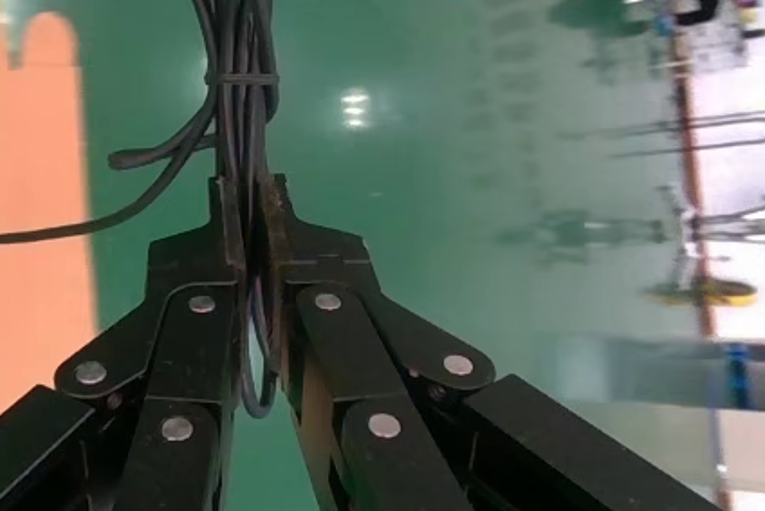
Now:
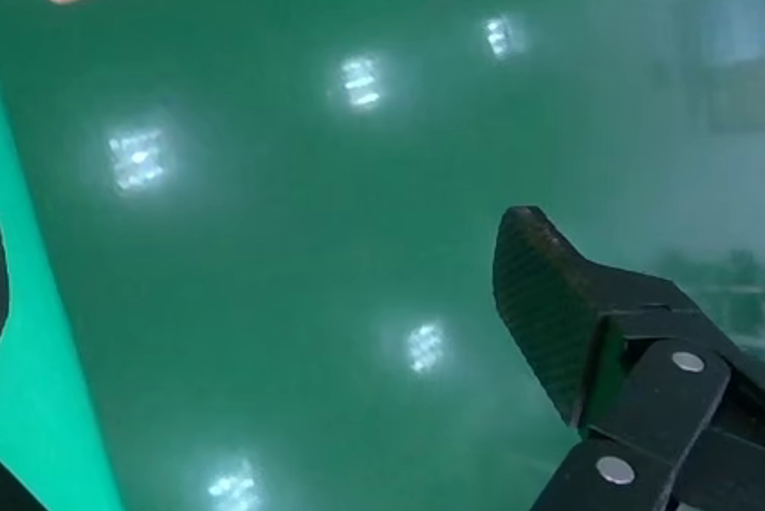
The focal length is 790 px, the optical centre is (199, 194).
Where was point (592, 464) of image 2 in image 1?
on the gripper
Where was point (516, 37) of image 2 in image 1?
hidden
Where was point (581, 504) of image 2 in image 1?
on the gripper
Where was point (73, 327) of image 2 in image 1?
out of view
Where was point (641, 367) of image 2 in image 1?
on the gripper
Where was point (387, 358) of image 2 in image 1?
out of view
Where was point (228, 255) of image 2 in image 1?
out of view
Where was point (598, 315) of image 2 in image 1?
on the gripper
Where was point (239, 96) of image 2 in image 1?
out of view
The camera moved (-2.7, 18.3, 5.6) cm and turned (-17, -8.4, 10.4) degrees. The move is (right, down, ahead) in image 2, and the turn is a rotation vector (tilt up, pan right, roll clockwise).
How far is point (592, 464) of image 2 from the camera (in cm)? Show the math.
In image 1: it moves with the camera, so can't triangulate
Depth by eye: about 8.2 cm
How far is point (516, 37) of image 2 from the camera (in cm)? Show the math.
In image 1: hidden, so can't triangulate
Depth by eye: about 93.0 cm
